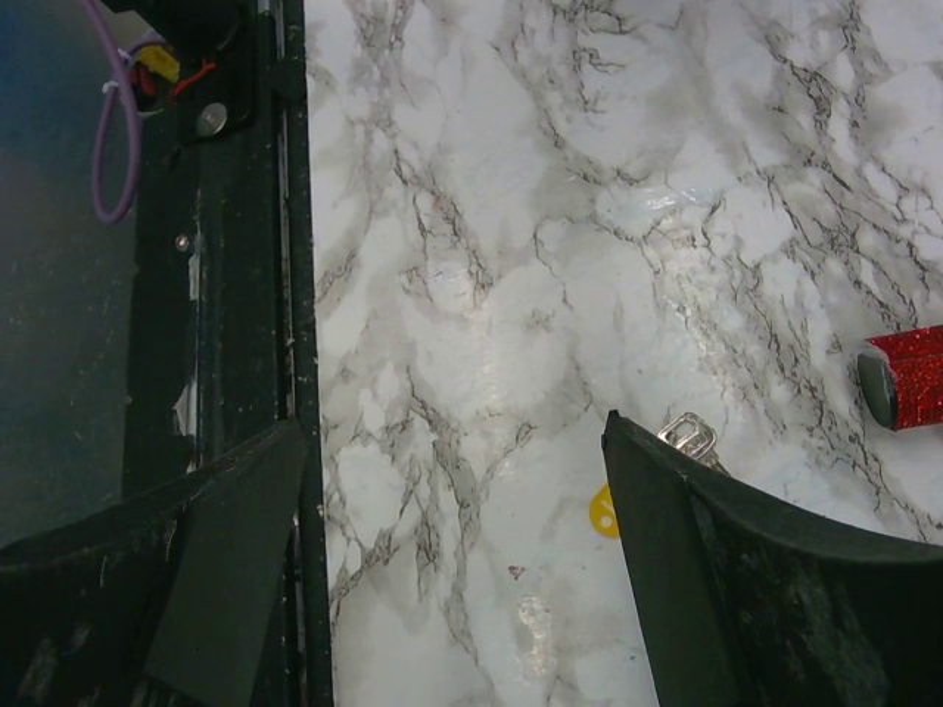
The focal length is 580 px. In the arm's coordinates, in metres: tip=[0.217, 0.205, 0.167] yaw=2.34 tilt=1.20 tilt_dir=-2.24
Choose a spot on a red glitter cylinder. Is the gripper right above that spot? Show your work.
Red glitter cylinder: at (899, 364)
Where the gripper would land: (560, 484)
Gap right in the picture ≈ 0.142 m
Gap up in the picture ≈ 0.036 m
Picture right, in the arm's axes = (cos(yaw), sin(yaw)) = (cos(2.34), sin(2.34)) = (-0.696, 0.718)
Picture up, in the arm's axes = (-sin(yaw), cos(yaw)) = (-0.718, -0.696)
Move = gap right × picture right + gap up × picture up = 0.142 × (-0.696, 0.718) + 0.036 × (-0.718, -0.696) = (-0.125, 0.077) m
Target = tip + move = (0.217, 0.205) + (-0.125, 0.077) = (0.092, 0.282) m
Distance to move = √((-0.125)² + 0.077²) = 0.147 m
Lined up (within 0.02 m)? 0.147 ≥ 0.02, so no
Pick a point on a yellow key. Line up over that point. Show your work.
Yellow key: at (600, 507)
Where the gripper would land: (560, 484)
Gap right in the picture ≈ 0.019 m
Gap up in the picture ≈ -0.012 m
Picture right, in the arm's axes = (cos(yaw), sin(yaw)) = (cos(2.34), sin(2.34)) = (-0.696, 0.718)
Picture up, in the arm's axes = (-sin(yaw), cos(yaw)) = (-0.718, -0.696)
Move = gap right × picture right + gap up × picture up = 0.019 × (-0.696, 0.718) + (-0.012) × (-0.718, -0.696) = (-0.005, 0.022) m
Target = tip + move = (0.217, 0.205) + (-0.005, 0.022) = (0.212, 0.227) m
Distance to move = √((-0.005)² + 0.022²) = 0.023 m
Lined up already (within 0.02 m)? 0.023 ≥ 0.02, so no
